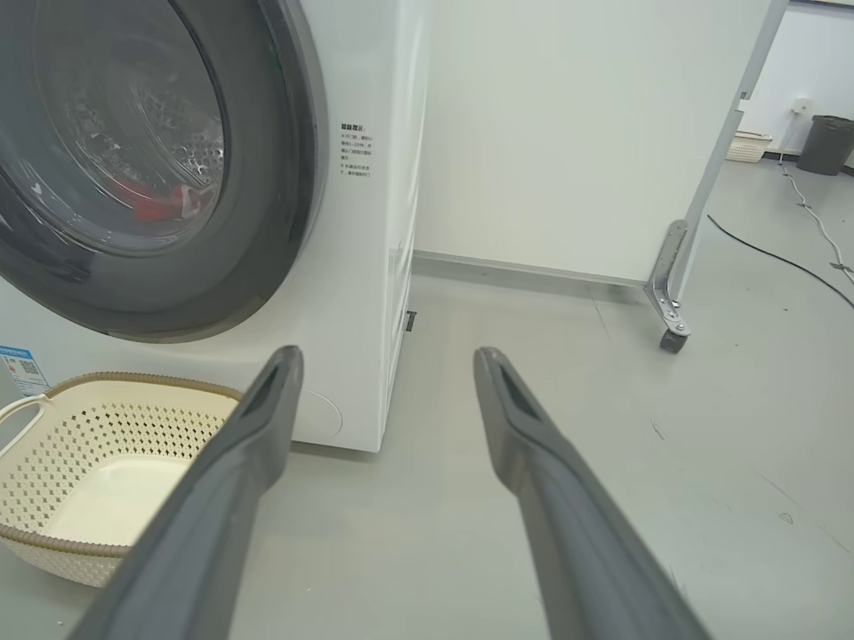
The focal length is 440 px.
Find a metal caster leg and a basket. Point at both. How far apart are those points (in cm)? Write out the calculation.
Metal caster leg: pixel (665, 305), depth ~ 94.2 cm
Basket: pixel (68, 492), depth ~ 55.5 cm
Difference across the image ~ 106.2 cm
Depth difference = 94.2 - 55.5 = 38.7 cm
Total distance = sqrt(difference across the image**2 + depth difference**2) = sqrt(106.2**2 + 38.7**2) = 113.0 cm
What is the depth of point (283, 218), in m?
0.38
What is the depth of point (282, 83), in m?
0.33
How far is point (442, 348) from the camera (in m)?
0.88
